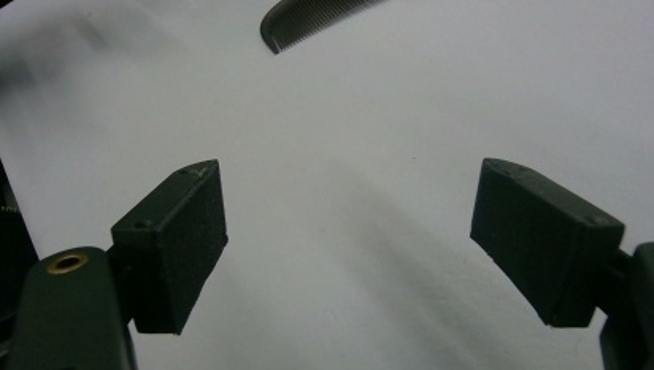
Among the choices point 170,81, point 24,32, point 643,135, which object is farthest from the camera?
point 24,32

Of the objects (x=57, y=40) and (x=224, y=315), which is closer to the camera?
(x=224, y=315)

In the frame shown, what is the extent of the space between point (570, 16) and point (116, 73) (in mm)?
334

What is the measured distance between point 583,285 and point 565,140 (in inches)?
4.44

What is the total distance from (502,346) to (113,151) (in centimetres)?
25.4

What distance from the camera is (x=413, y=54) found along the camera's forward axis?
21.6 centimetres

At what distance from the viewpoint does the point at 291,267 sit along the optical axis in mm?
160

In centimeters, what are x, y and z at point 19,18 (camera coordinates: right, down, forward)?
(-37.8, -20.5, 42.2)

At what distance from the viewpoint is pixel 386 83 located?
0.684ft

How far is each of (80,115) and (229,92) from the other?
135mm

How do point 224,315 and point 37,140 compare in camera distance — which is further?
point 37,140

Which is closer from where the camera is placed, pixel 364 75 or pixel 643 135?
pixel 643 135

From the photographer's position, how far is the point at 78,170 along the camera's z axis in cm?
23.6

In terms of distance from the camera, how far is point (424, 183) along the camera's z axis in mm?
168

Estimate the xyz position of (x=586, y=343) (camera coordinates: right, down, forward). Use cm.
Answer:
(8.9, 5.4, 11.7)

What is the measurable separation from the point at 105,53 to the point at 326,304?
12.42 inches

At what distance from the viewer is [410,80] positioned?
20.5cm

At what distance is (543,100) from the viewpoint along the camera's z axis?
0.18m

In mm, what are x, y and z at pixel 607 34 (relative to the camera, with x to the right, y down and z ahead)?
(153, -83, 189)

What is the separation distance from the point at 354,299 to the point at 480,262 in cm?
5.4

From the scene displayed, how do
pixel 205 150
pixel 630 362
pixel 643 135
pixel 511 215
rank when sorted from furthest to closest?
pixel 205 150 > pixel 643 135 > pixel 511 215 > pixel 630 362

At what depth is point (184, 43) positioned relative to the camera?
0.945 ft

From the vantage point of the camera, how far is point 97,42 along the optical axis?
331 mm
